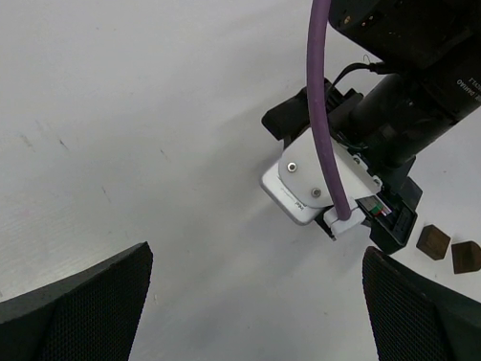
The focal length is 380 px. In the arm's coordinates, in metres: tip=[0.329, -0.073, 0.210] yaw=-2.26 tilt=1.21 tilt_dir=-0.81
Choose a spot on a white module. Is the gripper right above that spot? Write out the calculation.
White module: pixel (314, 181)
Where the gripper would land: (192, 293)
Error right in the picture: about 0.044 m
Error up in the picture: about 0.050 m
Picture right, in the arm's axes = (cos(yaw), sin(yaw)) = (cos(-2.26), sin(-2.26)) = (-0.636, -0.772)
Picture up, in the arm's axes = (-sin(yaw), cos(yaw)) = (0.772, -0.636)
Move = error right * picture right + error up * picture up = 0.044 * (-0.636, -0.772) + 0.050 * (0.772, -0.636) = (0.011, -0.066) m
Goal = tip + move = (0.329, -0.073) + (0.011, -0.066) = (0.340, -0.139) m
Length of the move = sqrt(0.011^2 + (-0.066)^2) = 0.067 m
Lined up (within 0.02 m)? 0.067 >= 0.02, so no
